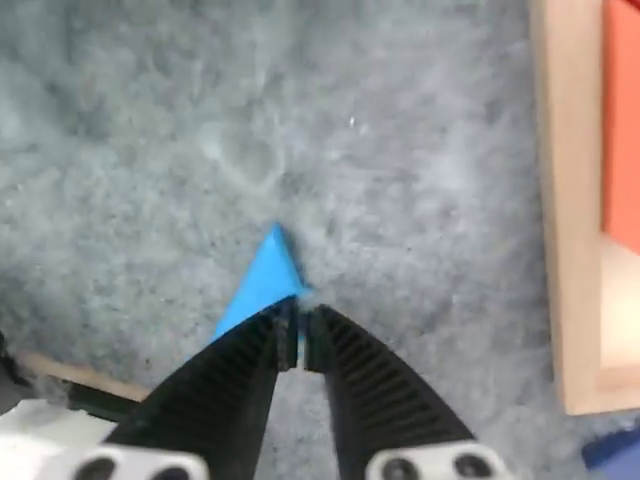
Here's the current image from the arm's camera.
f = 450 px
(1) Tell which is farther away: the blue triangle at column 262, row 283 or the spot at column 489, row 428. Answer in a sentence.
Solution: Between the blue triangle at column 262, row 283 and the spot at column 489, row 428, the greater distance from the camera belongs to the spot at column 489, row 428.
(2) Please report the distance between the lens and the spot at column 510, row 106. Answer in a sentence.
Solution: The camera is separated from the spot at column 510, row 106 by 4.0 inches.
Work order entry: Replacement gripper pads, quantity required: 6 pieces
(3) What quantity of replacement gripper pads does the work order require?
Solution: 6 pieces
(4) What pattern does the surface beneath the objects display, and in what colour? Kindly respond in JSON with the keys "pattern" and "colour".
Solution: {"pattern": "mottled", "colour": "grey"}
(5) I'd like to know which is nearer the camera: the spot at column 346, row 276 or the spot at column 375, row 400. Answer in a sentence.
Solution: Between the spot at column 375, row 400 and the spot at column 346, row 276, the nearer to the camera turns out to be the spot at column 375, row 400.
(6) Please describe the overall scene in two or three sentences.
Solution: A dark two-fingered gripper reaches over a mottled grey surface toward a blue, pointed object. On the right is part of a light wooden tray or box holding an orange-red item, with a dark blue object near the lower right corner. Some partly visible items, including something white, appear at the lower left.
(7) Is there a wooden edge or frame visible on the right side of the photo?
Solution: Yes, there is.
